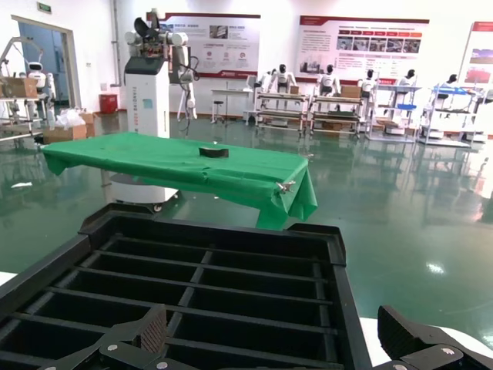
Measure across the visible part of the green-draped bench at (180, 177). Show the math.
Real size: about 128.4 cm
Opposite edges: (46, 159), (315, 196)
Size in pixels = sqrt((315 - 46)^2 + (196 - 159)^2) = 272 px
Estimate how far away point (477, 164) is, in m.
4.687
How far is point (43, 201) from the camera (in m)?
2.471
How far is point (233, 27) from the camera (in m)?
6.662
